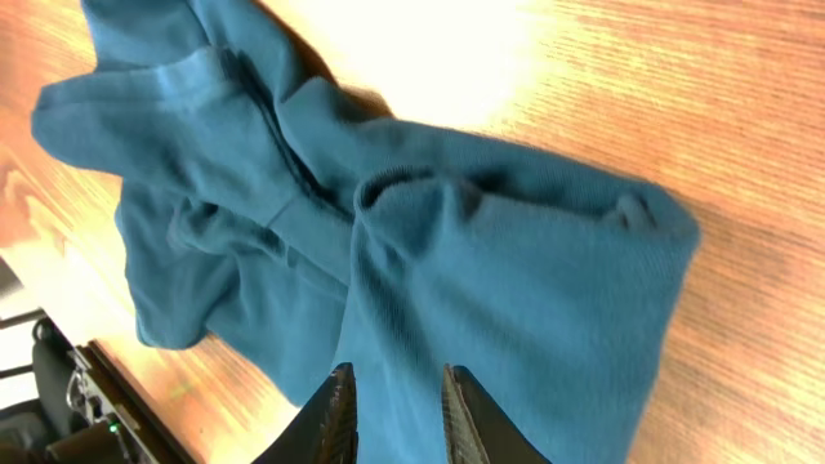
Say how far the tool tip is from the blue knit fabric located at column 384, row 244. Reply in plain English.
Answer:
The distance from the fingertips to the blue knit fabric located at column 384, row 244 is 0.095 m.
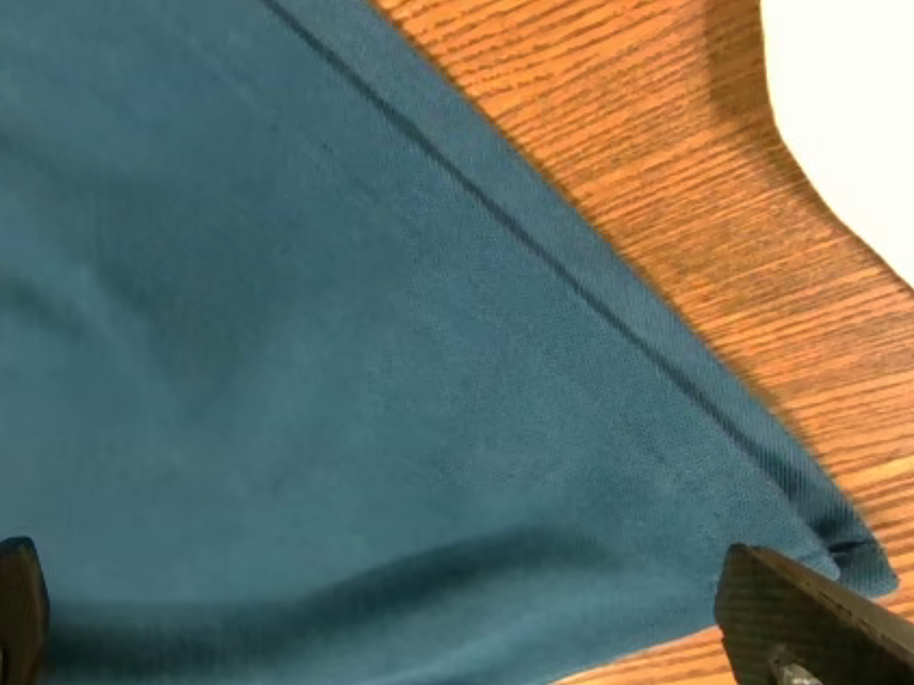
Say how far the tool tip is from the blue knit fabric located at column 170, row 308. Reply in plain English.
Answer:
The distance from the fingertips to the blue knit fabric located at column 170, row 308 is 0.137 m.
